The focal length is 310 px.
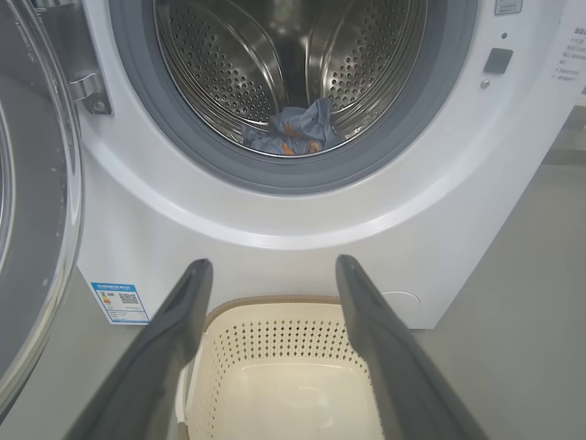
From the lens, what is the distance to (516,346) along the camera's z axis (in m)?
0.547

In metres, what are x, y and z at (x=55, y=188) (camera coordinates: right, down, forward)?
(-0.145, -0.019, 0.182)

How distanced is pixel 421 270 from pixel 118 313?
484 mm

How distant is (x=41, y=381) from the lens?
0.456 metres

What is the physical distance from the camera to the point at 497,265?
697mm

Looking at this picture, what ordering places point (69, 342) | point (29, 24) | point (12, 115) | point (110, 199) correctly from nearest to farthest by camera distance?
point (29, 24)
point (12, 115)
point (110, 199)
point (69, 342)

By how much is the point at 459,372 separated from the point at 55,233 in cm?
57.0

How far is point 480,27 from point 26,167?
371 mm

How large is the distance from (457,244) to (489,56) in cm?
23.1

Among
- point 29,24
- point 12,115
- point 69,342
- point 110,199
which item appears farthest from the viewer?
point 69,342

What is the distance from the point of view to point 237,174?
362mm

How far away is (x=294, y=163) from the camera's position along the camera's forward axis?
0.390 m

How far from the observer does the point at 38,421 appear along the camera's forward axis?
1.361ft

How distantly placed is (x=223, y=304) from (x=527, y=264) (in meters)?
0.674

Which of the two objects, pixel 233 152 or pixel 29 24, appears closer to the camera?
pixel 29 24

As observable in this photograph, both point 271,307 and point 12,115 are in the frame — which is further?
point 271,307

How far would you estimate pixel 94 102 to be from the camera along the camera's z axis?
0.290m

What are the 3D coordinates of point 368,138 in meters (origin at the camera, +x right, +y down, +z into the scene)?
(0.087, -0.094, 0.364)

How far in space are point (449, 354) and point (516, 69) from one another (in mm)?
439

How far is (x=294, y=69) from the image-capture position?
0.576m

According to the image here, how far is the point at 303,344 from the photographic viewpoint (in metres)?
0.493

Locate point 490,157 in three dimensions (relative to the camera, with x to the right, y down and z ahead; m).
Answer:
(0.212, -0.067, 0.338)
